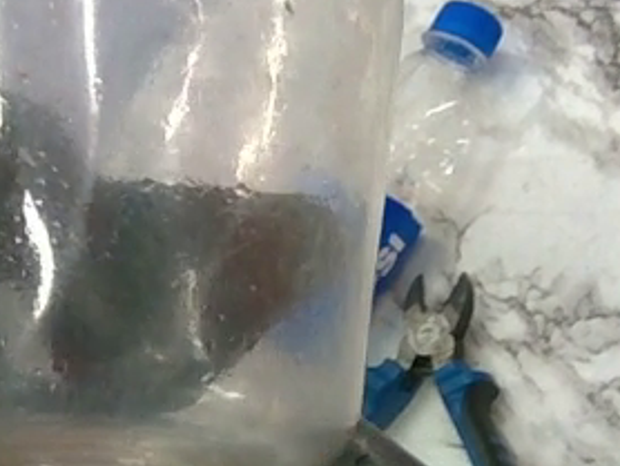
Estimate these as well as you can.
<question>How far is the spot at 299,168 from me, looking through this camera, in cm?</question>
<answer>about 10.6 cm</answer>
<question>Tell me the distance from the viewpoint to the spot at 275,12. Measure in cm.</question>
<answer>about 10.4 cm</answer>
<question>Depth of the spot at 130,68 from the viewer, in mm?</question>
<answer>about 98 mm</answer>
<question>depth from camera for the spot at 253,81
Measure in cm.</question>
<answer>about 10.2 cm</answer>
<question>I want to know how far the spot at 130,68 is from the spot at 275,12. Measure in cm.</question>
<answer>about 1.8 cm</answer>
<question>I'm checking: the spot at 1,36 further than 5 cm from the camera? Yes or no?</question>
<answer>yes</answer>
